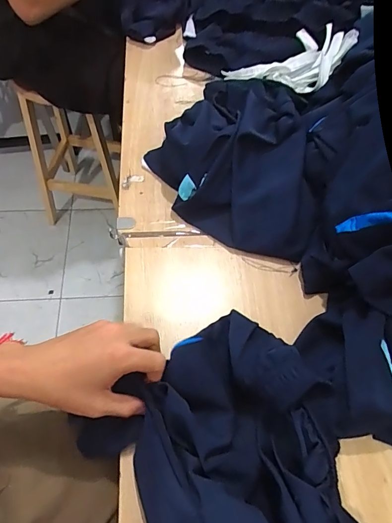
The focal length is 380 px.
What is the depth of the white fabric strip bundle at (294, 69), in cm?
69.4
